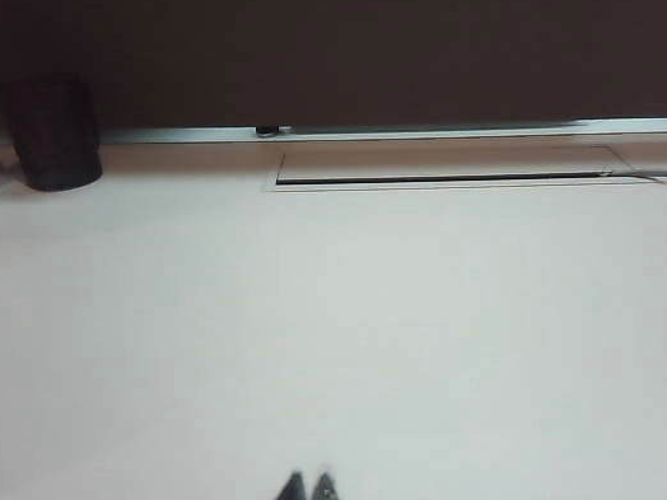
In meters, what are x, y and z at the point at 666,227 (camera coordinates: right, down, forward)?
(0.296, -0.021, 0.501)

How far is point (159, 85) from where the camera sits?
2.156ft

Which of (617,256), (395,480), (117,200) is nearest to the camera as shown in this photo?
(395,480)

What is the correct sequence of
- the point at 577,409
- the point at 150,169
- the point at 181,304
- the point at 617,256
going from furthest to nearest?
1. the point at 150,169
2. the point at 617,256
3. the point at 181,304
4. the point at 577,409

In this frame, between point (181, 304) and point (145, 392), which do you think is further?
point (181, 304)

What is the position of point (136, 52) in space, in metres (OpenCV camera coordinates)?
(-0.208, -0.209, 0.637)

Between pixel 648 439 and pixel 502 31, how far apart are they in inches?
18.15

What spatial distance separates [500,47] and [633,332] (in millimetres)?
370

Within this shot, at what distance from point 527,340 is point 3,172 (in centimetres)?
53.9

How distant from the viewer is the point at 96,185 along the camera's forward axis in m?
0.59

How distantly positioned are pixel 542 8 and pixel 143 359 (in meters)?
0.52

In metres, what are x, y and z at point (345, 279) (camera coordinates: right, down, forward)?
(0.009, 0.022, 0.429)

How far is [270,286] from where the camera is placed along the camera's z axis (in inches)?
16.47

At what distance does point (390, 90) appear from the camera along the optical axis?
65.1 centimetres

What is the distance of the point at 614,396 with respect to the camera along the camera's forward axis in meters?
0.32

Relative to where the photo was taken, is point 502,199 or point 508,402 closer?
point 508,402

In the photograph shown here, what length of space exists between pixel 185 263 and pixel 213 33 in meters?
0.29

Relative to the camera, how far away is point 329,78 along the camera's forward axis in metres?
0.65

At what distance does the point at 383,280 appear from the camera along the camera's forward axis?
1.401ft

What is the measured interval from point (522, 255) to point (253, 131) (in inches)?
14.49

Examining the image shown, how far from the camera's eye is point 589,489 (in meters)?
0.26

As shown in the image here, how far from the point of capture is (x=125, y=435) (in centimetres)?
29.5

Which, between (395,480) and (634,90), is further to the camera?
(634,90)
